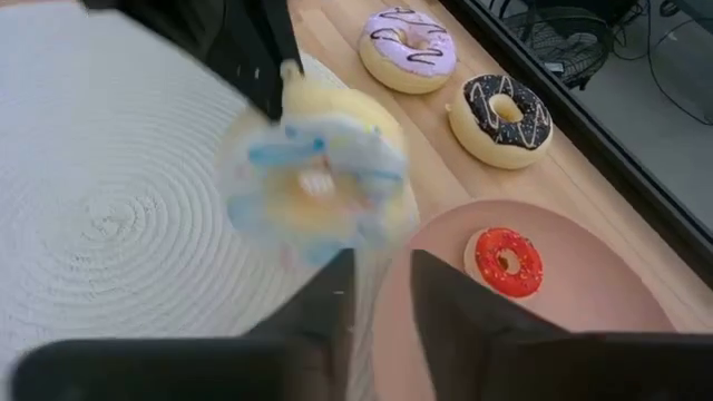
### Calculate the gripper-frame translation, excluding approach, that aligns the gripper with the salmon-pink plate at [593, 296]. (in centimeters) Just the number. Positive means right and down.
(+15.2, +9.0)

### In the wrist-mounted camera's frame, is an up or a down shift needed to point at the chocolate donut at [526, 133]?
up

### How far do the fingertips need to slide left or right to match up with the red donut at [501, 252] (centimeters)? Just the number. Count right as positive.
+8.1

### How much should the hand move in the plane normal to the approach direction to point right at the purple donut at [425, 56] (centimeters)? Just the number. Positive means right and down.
(+4.4, -6.5)

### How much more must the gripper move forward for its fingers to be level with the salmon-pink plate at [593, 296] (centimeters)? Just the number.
11.2

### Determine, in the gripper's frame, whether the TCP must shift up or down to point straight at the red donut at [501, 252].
down

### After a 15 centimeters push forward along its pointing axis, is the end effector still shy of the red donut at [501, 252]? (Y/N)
N

